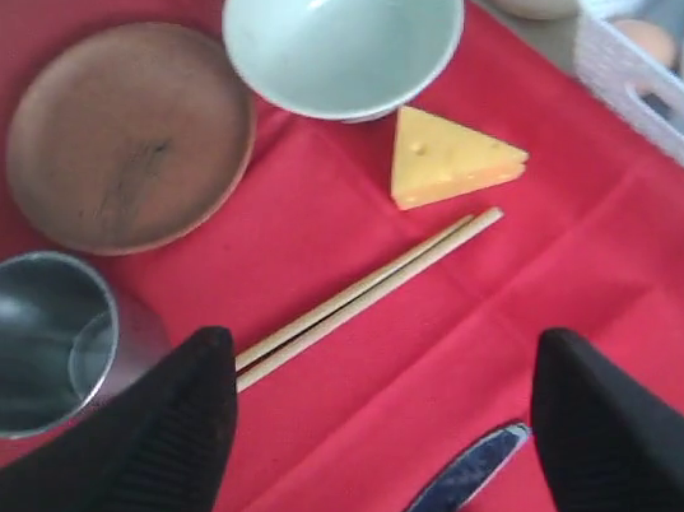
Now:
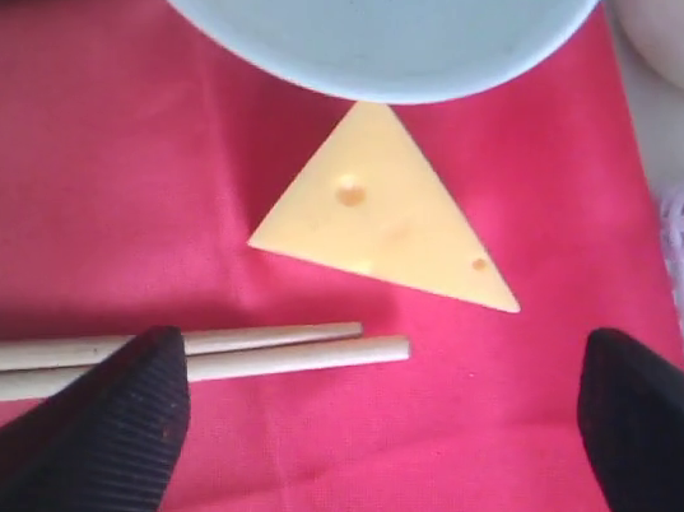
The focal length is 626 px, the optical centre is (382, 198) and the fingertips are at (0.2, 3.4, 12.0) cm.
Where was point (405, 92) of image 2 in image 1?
[410, 88]
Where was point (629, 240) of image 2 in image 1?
[565, 96]
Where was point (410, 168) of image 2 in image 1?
[437, 124]
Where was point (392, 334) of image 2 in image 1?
[488, 208]
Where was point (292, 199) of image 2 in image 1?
[396, 168]
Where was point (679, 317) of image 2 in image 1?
[615, 113]
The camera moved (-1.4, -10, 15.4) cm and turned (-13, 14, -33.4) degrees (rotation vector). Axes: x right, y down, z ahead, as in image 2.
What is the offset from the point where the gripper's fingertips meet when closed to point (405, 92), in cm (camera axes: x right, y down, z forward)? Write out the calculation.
In image 1: (410, 88)
Lens distortion: small
Corrected for the turn = (410, 88) rotated by (13, -14, 33.4) degrees = (364, -69)
Parallax in y = -69 − 92 = -161 px
Pixels from centre = -69 − 198 = -267 px
Depth = (focal length × move down − pixels from centre × move ahead) / parallax = (626 × (-10) − (-267) × 15.4) / (-161) = (-6260 − (-4111.8)) / (-161) = -2148.2 / (-161) = 13.3 cm
Right of the camera = (x − centre x) × depth / focal length = (405 − 382) × 13.3 / 626 = 0.5 cm
Down from the camera = (y − centre y) × depth / focal length = (92 − 198) × 13.3 / 626 = -2.3 cm
Offset = (right, down, depth) − fingertips = (0.5, -2.3, 13.3) − (0.2, 3.4, 12.0) = (0.3, -5.7, 1.3) cm
Between the fingers? no
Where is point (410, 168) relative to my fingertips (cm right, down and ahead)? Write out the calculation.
In image 1: (437, 124)
Lens distortion: small
Corrected for the turn = (437, 124) rotated by (13, -14, 33.4) degrees = (366, -18)
Parallax in y = -18 − 168 = -186 px
Pixels from centre = -18 − 198 = -216 px
Depth = (focal length × move down − pixels from centre × move ahead) / parallax = (626 × (-10) − (-216) × 15.4) / (-186) = (-6260 − (-3326.4)) / (-186) = -2933.6 / (-186) = 15.8 cm
Right of the camera = (x − centre x) × depth / focal length = (410 − 382) × 15.8 / 626 = 0.7 cm
Down from the camera = (y − centre y) × depth / focal length = (168 − 198) × 15.8 / 626 = -0.8 cm
Offset = (right, down, depth) − fingertips = (0.7, -0.8, 15.8) − (0.2, 3.4, 12.0) = (0.5, -4.2, 3.8) cm
Between the fingers? no
